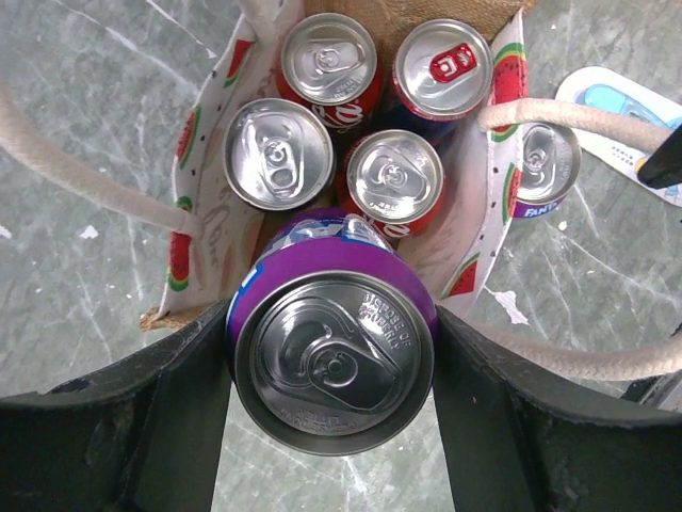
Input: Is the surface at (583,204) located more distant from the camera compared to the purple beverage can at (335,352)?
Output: yes
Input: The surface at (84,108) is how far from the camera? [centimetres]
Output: 34.5 cm
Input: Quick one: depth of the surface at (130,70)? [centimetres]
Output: 34.7 cm
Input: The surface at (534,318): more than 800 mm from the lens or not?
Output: no
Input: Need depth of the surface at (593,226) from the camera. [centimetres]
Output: 35.6 cm
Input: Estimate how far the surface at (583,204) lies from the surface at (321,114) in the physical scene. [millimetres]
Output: 250 mm
